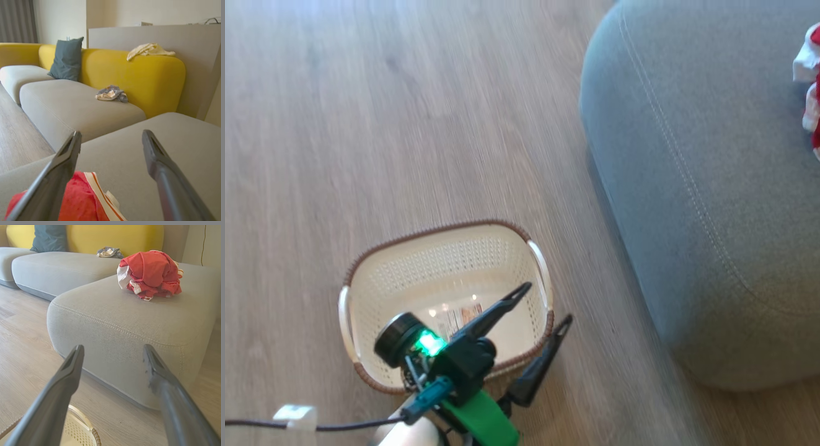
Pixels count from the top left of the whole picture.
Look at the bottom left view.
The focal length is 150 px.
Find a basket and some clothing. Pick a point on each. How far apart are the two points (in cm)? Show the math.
Basket: at (79, 431), depth ≈ 41.6 cm
Clothing: at (151, 274), depth ≈ 45.7 cm
Gap across the image ≈ 50.2 cm
Depth gap = 45.7 − 41.6 = 4.1 cm
Straight-line distance = √(gap across the image² + depth gap²) = √(50.2² + 4.1²) = 50.4 cm
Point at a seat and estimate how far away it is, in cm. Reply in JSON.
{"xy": [122, 316], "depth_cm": 43.1}
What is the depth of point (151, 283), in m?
0.470
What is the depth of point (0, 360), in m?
0.740
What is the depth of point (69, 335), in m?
0.530
